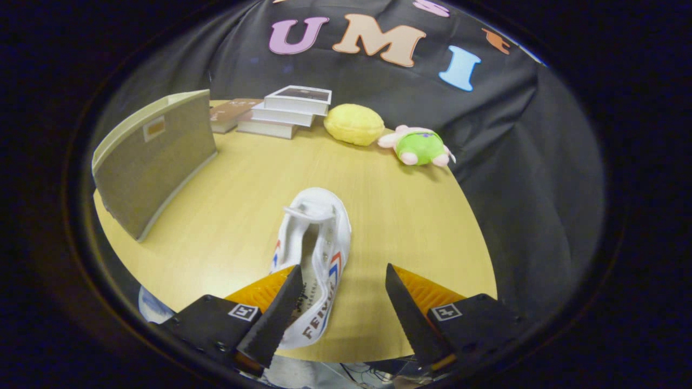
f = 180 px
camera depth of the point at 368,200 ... 33.1cm.
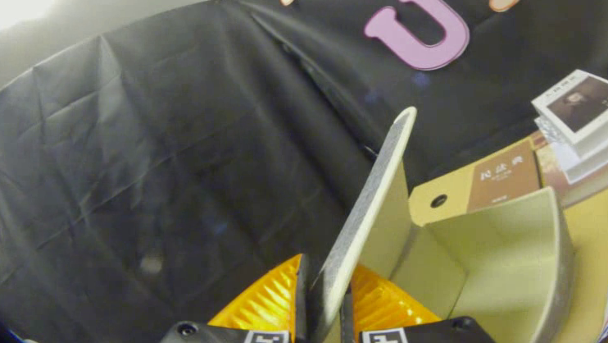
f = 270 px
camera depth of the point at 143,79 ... 80.6cm.
